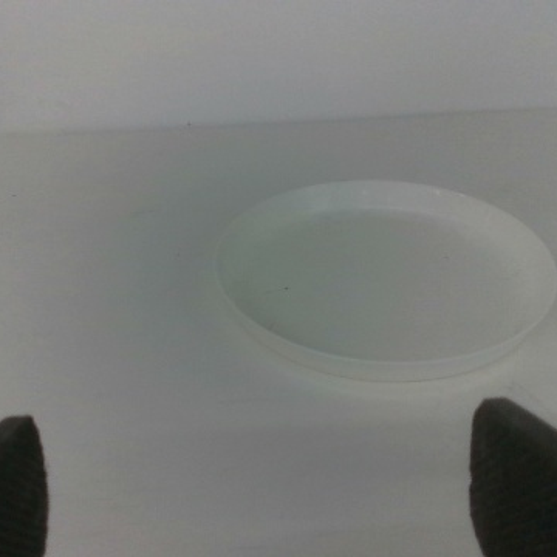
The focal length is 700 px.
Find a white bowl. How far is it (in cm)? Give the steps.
Pixel: (387, 279)
Endpoints: (218, 280), (556, 280)
Apparent size = 556 - 218 = 338 px
Real size ≈ 18.3 cm
Depth = focal length * real size / apparent size = 700 * 18.3 / 338 = 37.9 cm
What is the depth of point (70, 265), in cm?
43.9
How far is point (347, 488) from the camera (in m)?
0.283
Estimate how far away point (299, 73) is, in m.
0.605
